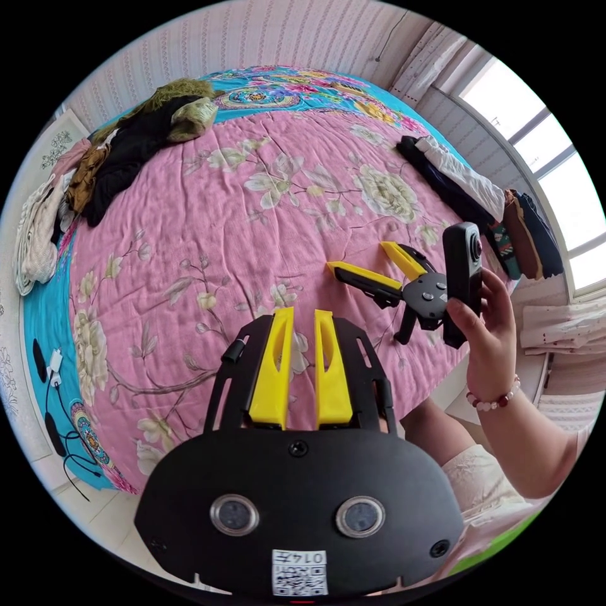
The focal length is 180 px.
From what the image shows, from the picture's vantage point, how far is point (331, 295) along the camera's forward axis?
12.95 inches

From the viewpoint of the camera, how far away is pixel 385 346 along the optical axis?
1.094 ft

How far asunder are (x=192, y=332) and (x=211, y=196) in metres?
0.29

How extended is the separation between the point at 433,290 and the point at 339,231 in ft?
0.76

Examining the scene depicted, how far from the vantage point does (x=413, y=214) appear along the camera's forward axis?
0.42 meters

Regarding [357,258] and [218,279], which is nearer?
[218,279]

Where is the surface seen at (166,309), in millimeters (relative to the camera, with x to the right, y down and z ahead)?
(-255, 3, 265)

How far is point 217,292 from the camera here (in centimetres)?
28.7

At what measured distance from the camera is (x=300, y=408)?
0.933ft

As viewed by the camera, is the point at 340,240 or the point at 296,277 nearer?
the point at 296,277

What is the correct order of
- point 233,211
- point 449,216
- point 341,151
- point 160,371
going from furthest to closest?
point 449,216
point 341,151
point 233,211
point 160,371

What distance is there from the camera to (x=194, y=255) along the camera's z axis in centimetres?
29.0

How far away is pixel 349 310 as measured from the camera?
0.33 m

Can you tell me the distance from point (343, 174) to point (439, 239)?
0.34 metres

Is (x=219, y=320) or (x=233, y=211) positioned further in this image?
(x=233, y=211)

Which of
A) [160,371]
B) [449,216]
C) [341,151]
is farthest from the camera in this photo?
[449,216]

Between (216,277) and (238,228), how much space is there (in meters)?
0.11

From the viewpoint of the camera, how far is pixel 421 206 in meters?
0.44

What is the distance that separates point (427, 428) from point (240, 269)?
0.64 meters

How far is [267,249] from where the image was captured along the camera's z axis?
0.32m

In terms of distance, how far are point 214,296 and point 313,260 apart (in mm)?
195

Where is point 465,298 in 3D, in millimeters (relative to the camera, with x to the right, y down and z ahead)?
(183, -11, 154)

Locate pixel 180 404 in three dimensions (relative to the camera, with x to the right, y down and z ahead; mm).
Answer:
(-218, 167, 236)
